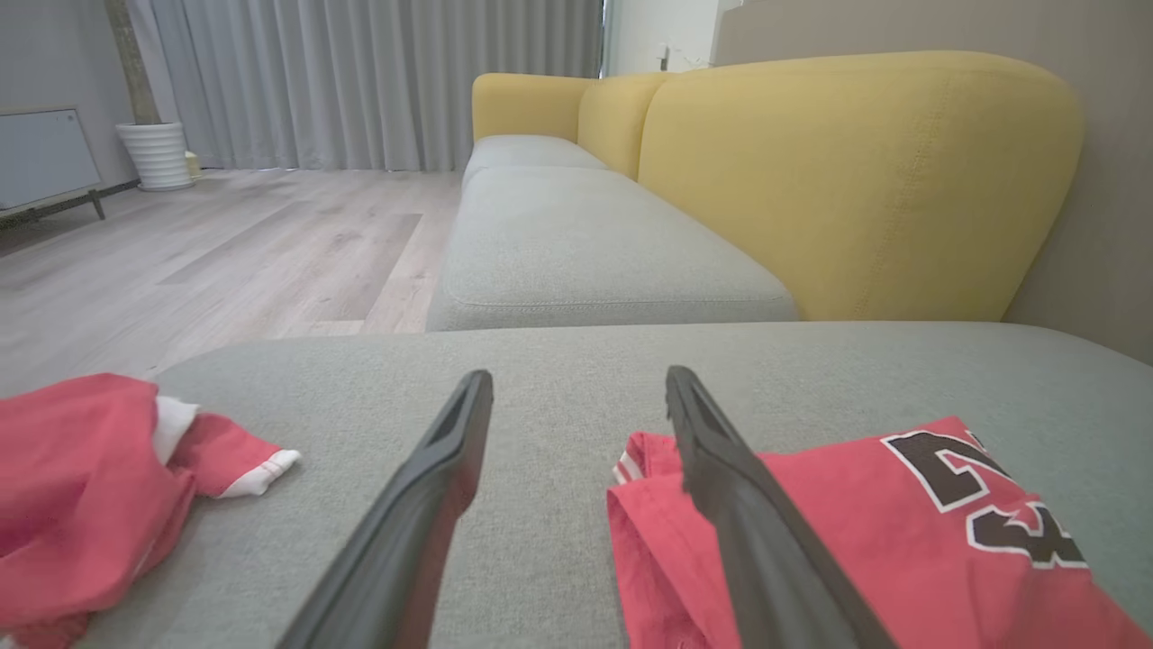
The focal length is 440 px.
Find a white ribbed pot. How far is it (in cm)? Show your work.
Location: (154, 141)
Edges: (132, 159), (184, 150)
Apparent size = √((184 - 132)² + (159 - 150)²) = 53 px
Physical size ≈ 28.2 cm
Depth = focal length · physical size / apparent size = 440 · 28.2 / 53 = 234.1 cm
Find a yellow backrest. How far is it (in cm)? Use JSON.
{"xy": [875, 168], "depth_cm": 58.9}
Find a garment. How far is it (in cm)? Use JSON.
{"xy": [955, 551], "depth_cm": 18.8}
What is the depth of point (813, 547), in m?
0.062
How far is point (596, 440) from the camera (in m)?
0.290
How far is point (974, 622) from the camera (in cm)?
14.5
